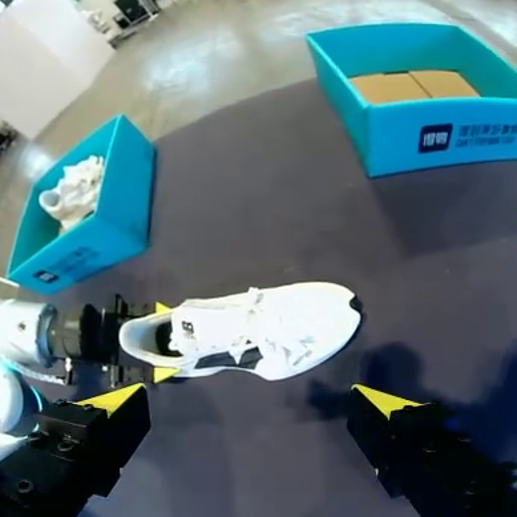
Would pushing the shoe at 274,334 to the left, as seen from the camera, move it toward the teal shoebox at 49,261?
A: yes
B: no
Answer:
A
Starting at the camera, which would the arm touch after the shorter straight move, the shoe at 274,334 or the teal shoebox at 49,261?
A: the teal shoebox
B: the shoe
Answer:
B
So that the arms' paths don't cross, which object should the right-hand arm in the image handle, the teal shoebox at 49,261 or the shoe at 274,334?
A: the teal shoebox
B: the shoe
Answer:
B
If a flash went off at the camera, which object would its light reach last, the shoe at 274,334 or the teal shoebox at 49,261?
A: the teal shoebox
B: the shoe
Answer:
A
